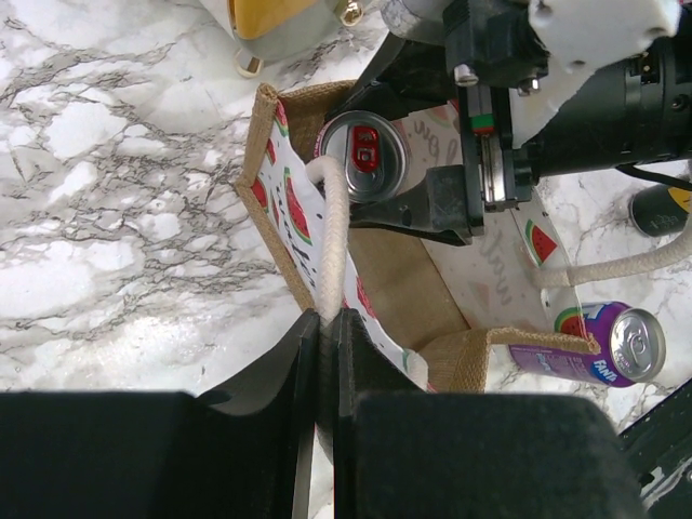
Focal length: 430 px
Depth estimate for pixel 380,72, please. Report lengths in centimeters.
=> Roughly 19.6 cm.
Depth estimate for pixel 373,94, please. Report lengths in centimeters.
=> Roughly 21.1 cm.
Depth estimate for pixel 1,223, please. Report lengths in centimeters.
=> Roughly 30.3 cm.
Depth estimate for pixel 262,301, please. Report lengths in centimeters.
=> Roughly 34.8 cm.
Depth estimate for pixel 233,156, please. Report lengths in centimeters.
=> Roughly 35.9 cm.
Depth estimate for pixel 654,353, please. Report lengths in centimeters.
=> Roughly 30.9 cm.
